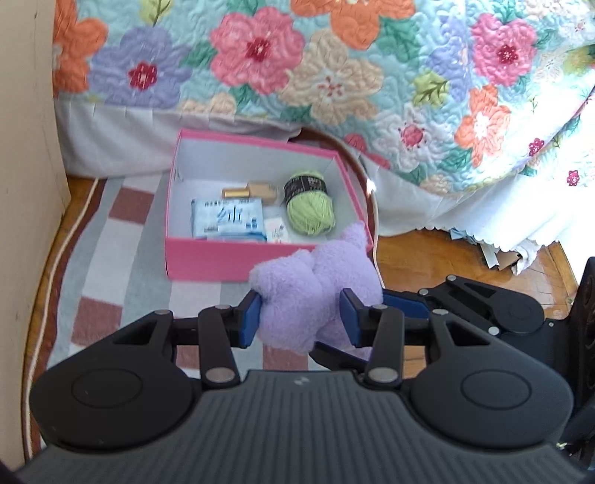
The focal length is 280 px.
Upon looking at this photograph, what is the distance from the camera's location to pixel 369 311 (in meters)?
0.107

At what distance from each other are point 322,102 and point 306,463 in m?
0.463

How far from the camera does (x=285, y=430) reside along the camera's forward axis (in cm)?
4.5

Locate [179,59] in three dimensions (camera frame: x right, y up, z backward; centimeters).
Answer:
(-18.4, 26.0, -33.8)

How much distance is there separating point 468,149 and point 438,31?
227 millimetres

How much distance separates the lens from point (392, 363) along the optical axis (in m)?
0.064

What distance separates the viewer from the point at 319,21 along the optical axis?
30.8 cm

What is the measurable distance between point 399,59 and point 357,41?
0.070 metres

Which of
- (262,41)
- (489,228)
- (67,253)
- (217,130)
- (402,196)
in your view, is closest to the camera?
(67,253)

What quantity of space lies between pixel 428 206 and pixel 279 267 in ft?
1.603

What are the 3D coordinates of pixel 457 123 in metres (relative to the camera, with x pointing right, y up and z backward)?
(0.266, 0.179, -0.390)

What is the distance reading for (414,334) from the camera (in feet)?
0.296

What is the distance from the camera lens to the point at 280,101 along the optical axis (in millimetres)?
440

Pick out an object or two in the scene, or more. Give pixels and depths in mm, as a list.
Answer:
- rug (93, 238): 336 mm

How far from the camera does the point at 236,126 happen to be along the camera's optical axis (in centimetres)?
47.3

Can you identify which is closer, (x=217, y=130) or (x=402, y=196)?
(x=217, y=130)

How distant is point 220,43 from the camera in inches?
14.22

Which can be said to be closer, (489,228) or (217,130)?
(217,130)
